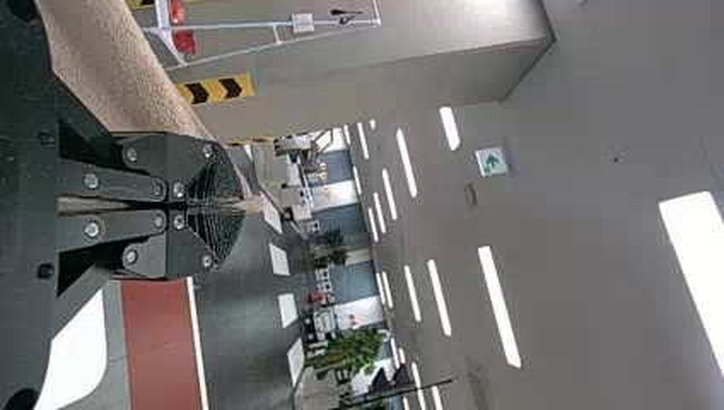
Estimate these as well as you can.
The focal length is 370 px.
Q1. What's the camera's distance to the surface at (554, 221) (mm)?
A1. The depth is 2707mm.

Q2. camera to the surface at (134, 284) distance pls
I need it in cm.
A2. Approximately 204.0cm.

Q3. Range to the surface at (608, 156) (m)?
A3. I'd estimate 2.080m.

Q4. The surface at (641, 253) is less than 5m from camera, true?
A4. Yes.

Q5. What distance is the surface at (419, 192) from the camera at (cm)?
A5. Close to 634.8cm.

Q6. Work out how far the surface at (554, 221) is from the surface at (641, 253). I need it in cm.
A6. It's about 73.4cm.

